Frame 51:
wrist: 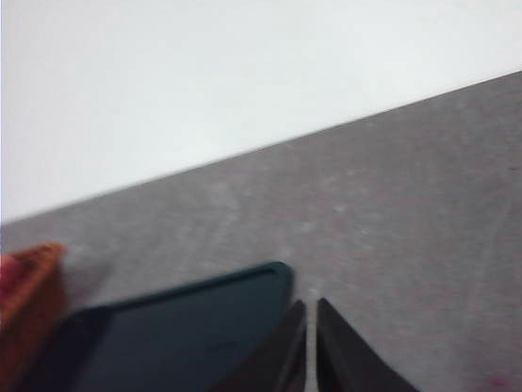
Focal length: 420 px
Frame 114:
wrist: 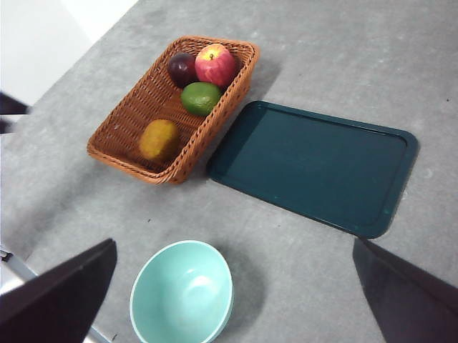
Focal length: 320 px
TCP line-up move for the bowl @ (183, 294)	left: 2.5 inches; down: 8.5 inches
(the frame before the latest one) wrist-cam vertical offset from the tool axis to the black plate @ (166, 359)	down: 6.9 inches
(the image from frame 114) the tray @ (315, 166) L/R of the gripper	right
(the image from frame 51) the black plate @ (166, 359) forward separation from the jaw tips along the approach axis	7.4 inches
